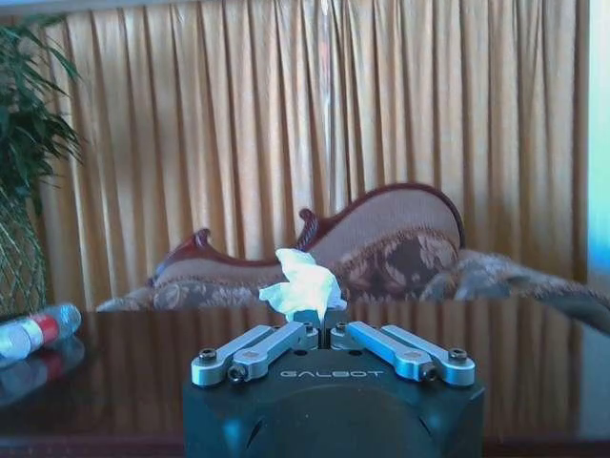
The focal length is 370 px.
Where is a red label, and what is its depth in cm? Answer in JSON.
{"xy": [45, 322], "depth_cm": 62.5}
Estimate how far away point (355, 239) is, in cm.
190.0
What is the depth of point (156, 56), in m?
2.486
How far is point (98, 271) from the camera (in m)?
2.645
